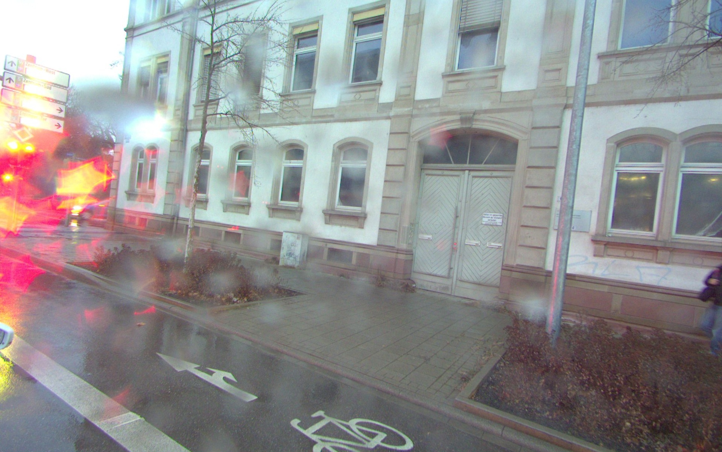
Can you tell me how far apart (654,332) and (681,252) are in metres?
1.51

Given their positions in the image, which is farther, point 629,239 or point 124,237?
point 124,237

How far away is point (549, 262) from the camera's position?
26.5ft

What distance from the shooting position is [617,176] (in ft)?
25.1

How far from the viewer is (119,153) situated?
17.6m

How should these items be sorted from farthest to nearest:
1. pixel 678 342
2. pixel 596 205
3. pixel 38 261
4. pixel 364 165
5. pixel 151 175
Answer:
1. pixel 151 175
2. pixel 364 165
3. pixel 38 261
4. pixel 596 205
5. pixel 678 342

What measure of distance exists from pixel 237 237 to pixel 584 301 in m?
10.9

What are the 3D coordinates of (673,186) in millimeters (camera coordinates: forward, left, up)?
(7041, -5903, 911)

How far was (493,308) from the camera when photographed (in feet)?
26.8

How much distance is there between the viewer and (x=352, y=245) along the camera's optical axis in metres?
10.7

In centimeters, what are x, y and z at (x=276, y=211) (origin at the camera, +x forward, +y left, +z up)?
(1239, 286, 79)

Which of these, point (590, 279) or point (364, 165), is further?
point (364, 165)

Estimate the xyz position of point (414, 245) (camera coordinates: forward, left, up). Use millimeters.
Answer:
(10216, -1419, -239)

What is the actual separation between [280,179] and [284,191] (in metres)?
0.44

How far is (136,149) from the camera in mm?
17031

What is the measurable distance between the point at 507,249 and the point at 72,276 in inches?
372

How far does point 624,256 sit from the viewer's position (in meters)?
7.37

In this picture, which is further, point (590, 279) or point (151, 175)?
point (151, 175)

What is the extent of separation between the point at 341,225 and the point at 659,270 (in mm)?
7463

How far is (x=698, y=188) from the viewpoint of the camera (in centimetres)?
695

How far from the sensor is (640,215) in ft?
24.5

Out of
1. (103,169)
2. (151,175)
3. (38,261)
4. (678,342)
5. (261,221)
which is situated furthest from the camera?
(151,175)

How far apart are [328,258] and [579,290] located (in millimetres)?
6552
